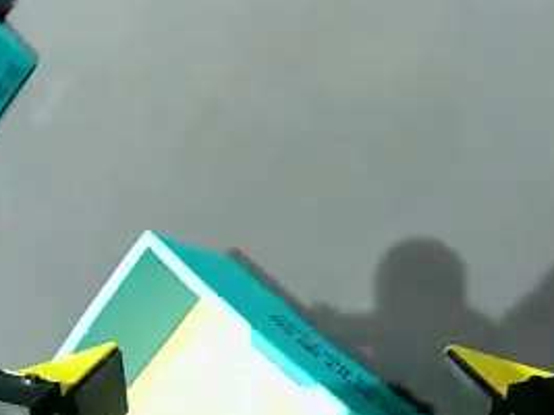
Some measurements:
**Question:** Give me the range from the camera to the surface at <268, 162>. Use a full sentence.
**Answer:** The z-distance from the camera to the surface at <268, 162> is 40.6 centimetres.

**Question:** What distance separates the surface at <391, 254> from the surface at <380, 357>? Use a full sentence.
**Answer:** The distance separating the surface at <391, 254> and the surface at <380, 357> is roughly 8.9 centimetres.

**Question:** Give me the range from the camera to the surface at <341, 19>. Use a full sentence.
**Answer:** The surface at <341, 19> appears at a camera distance of 42.1 centimetres.

